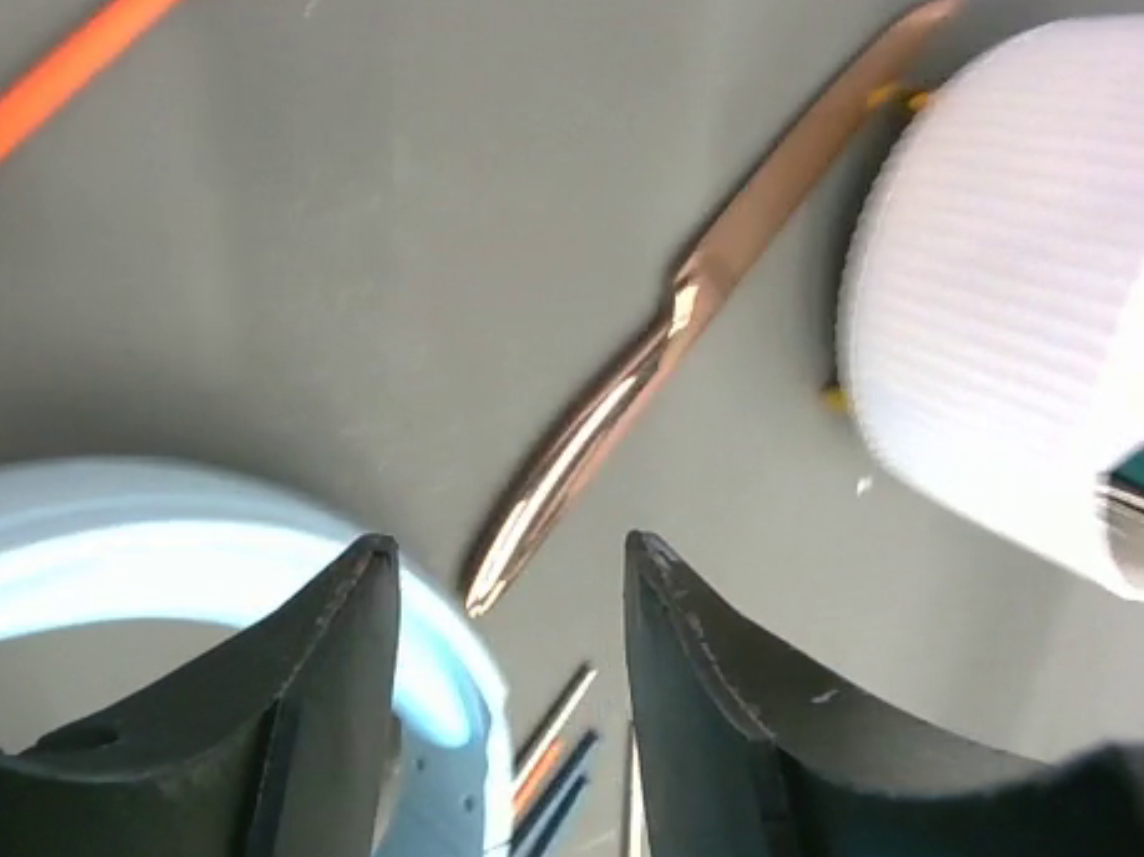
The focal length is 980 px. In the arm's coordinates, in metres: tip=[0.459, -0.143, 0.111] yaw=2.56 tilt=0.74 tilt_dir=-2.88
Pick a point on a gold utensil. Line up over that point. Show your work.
Gold utensil: pixel (791, 170)
Where the gripper would land: (308, 405)
Gap right in the image ≈ 0.141 m
Gap up in the image ≈ 0.045 m
Image right, in the arm's axes = (cos(yaw), sin(yaw)) = (cos(2.56), sin(2.56)) = (-0.836, 0.549)
Image up, in the arm's axes = (-sin(yaw), cos(yaw)) = (-0.549, -0.836)
Move = gap right · image right + gap up · image up = 0.141 · (-0.836, 0.549) + 0.045 · (-0.549, -0.836) = (-0.143, 0.040) m
Target = tip + move = (0.459, -0.143) + (-0.143, 0.040) = (0.316, -0.103) m
Distance to move = √((-0.143)² + 0.040²) = 0.148 m
Already lined up (within 0.02 m)? 0.148 ≥ 0.02, so no
